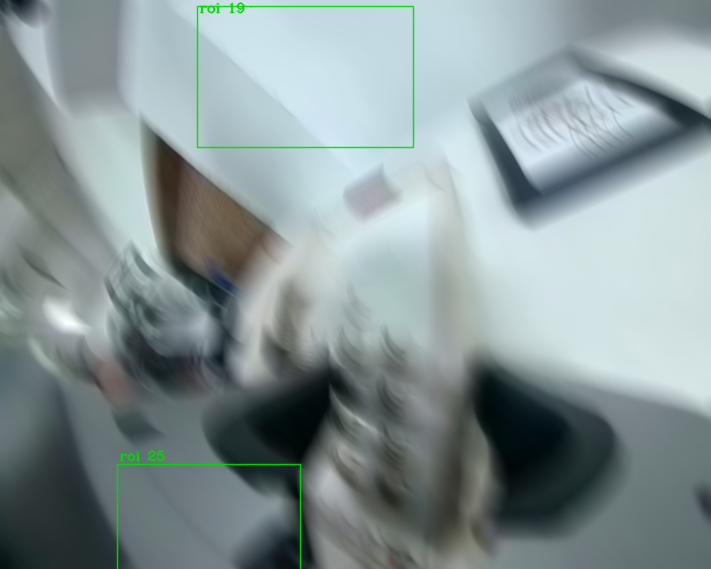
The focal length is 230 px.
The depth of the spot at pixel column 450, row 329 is 72 millimeters.
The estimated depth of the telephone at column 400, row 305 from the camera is 86 millimeters.
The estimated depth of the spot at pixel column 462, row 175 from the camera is 195 millimeters.
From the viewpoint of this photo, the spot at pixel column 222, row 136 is 455 millimeters away.
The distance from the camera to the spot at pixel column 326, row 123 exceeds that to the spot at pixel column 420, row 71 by 122 millimeters.
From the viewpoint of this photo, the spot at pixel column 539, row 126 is 127 millimeters away.
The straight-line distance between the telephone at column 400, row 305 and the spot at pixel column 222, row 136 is 608 millimeters.
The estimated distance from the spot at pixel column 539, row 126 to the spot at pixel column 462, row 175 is 88 millimeters.
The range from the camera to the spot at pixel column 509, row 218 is 131 millimeters.
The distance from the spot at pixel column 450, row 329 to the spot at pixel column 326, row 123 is 426 millimeters.
